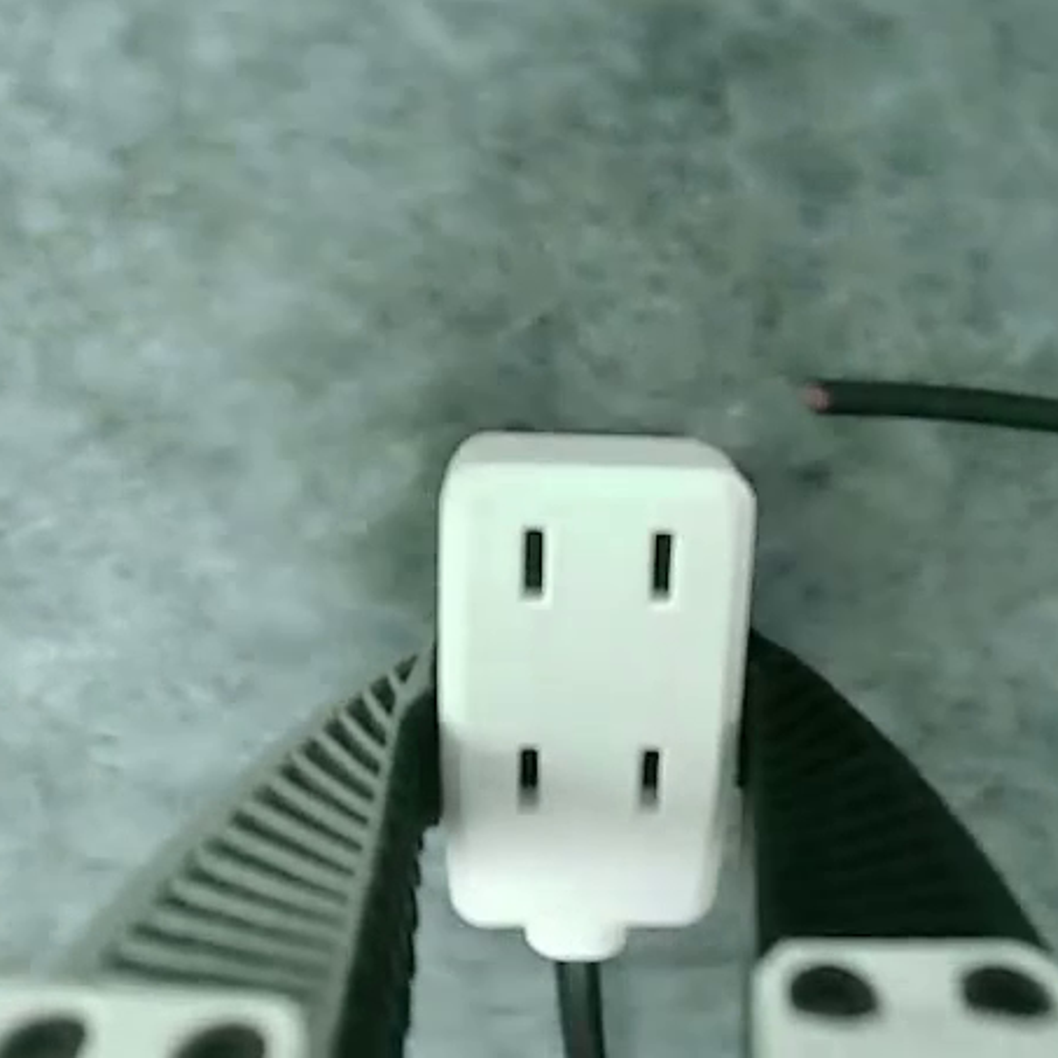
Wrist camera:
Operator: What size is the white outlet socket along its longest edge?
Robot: That's around 5.5 cm.
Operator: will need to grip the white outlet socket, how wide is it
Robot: Something like 3.0 cm.
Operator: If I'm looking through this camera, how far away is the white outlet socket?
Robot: Looks like 10.2 cm.
